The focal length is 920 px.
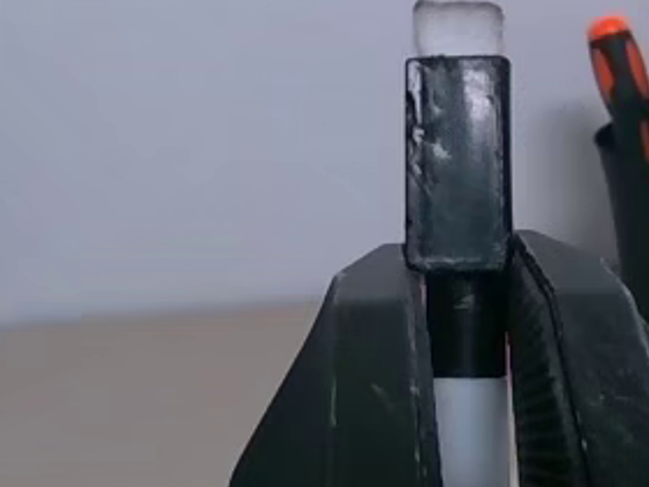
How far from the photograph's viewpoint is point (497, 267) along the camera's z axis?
0.314ft

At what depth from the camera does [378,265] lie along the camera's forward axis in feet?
0.320

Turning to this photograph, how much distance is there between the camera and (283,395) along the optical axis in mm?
74

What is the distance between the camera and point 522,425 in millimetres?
83

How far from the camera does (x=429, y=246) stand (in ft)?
0.318

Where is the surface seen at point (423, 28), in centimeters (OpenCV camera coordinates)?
(1.1, -2.5, 10.5)

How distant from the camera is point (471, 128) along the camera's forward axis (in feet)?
0.327

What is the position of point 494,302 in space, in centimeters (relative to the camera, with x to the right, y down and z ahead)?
(1.8, 0.6, 9.5)

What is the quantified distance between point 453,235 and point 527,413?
0.023 meters

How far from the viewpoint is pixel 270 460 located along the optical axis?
6.7 cm

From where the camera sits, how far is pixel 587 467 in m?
0.063

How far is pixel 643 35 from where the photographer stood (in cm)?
50.1

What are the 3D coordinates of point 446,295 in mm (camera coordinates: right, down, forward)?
(13, 5, 96)
